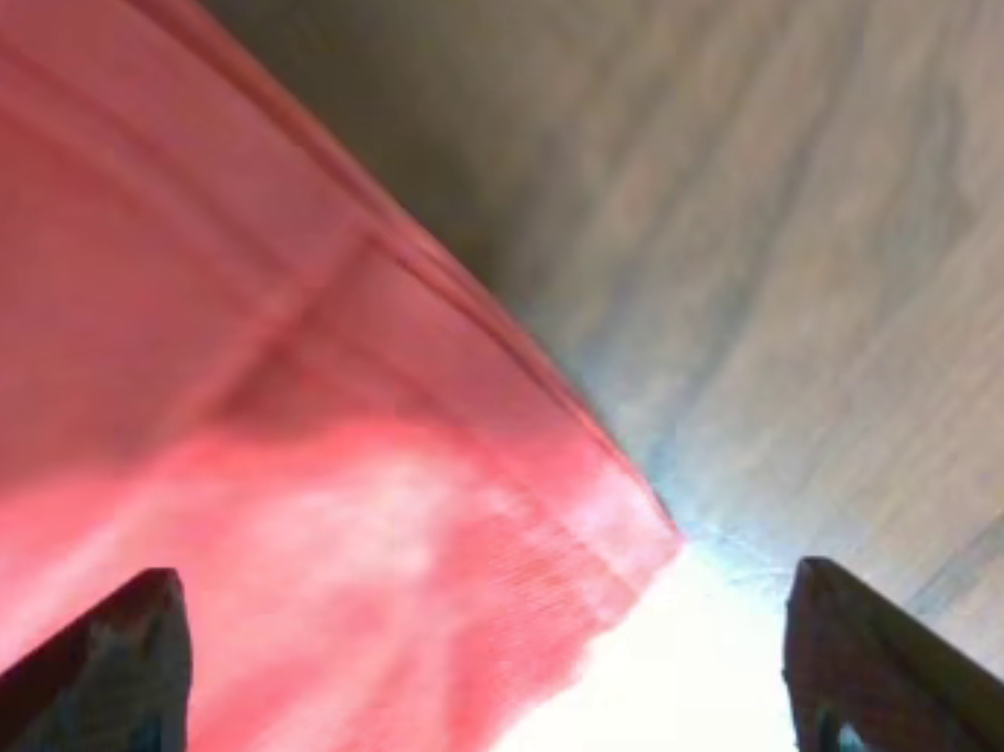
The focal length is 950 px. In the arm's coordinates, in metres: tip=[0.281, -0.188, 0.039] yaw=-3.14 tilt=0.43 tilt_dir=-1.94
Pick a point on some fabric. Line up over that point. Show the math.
Fabric: pixel (16, 337)
Where the gripper would land: (429, 522)
Offset right in the picture ≈ -0.057 m
Offset up in the picture ≈ 0.027 m
Picture right, in the arm's axes = (cos(yaw), sin(yaw)) = (cos(-3.14), sin(-3.14)) = (-1.000, -0.002)
Picture up, in the arm's axes = (-sin(yaw), cos(yaw)) = (0.002, -1.000)
Move = offset right × picture right + offset up × picture up = -0.057 × (-1.000, -0.002) + 0.027 × (0.002, -1.000) = (0.057, -0.027) m
New position = tip + move = (0.281, -0.188) + (0.057, -0.027) = (0.338, -0.215) m
Length of the move = √(0.057² + (-0.027)²) = 0.063 m
Lined up before the move (within 0.02 m)? 0.063 ≥ 0.02, so no
